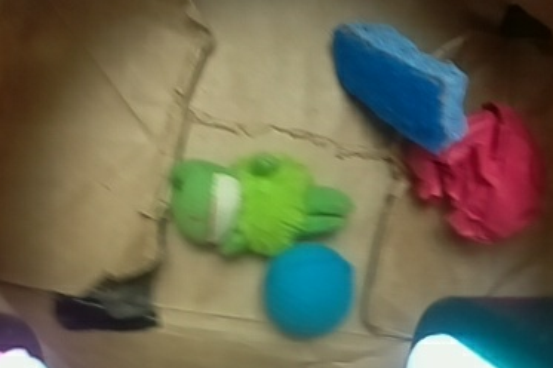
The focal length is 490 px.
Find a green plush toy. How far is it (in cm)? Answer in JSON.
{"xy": [258, 204], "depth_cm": 20.8}
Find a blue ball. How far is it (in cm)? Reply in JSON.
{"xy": [307, 285], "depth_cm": 20.7}
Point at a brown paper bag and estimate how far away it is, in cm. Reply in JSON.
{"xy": [31, 70], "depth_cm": 24.1}
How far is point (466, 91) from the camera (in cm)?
22.8
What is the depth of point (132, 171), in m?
0.235
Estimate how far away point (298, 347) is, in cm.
22.9
